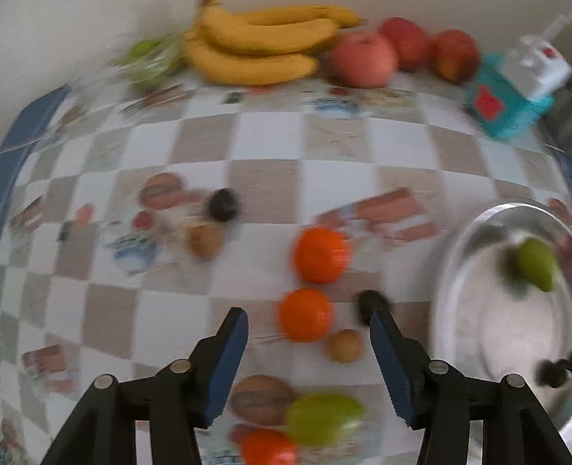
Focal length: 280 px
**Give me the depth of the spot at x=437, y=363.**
2.8in.

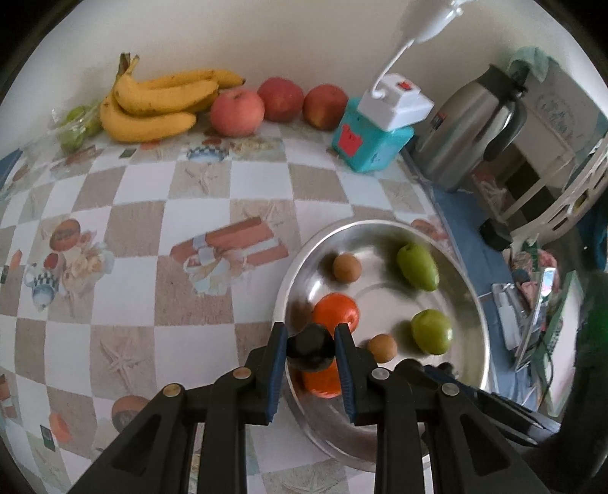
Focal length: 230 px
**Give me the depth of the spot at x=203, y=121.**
10.6in.

